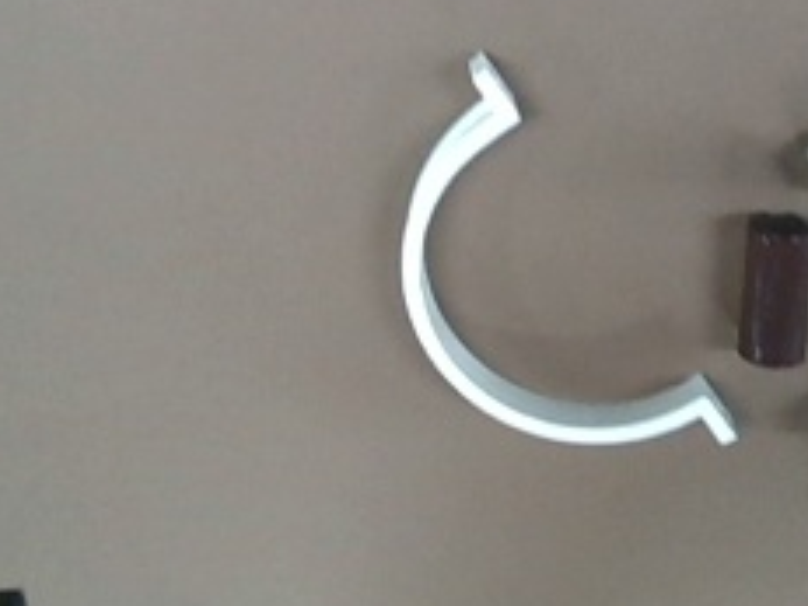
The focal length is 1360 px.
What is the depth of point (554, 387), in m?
0.608
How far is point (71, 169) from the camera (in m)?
0.577
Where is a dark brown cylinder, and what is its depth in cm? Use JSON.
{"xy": [785, 243], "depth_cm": 56.2}
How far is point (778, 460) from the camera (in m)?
0.619
